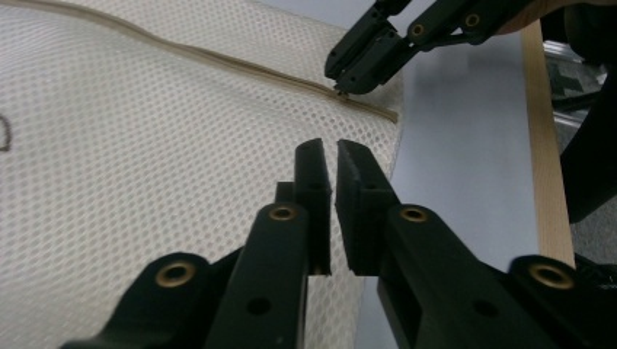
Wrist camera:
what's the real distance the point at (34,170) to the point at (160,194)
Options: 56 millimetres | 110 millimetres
56 millimetres

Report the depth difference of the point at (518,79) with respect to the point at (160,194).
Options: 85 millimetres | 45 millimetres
85 millimetres

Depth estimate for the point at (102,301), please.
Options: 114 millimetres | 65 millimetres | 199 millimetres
114 millimetres

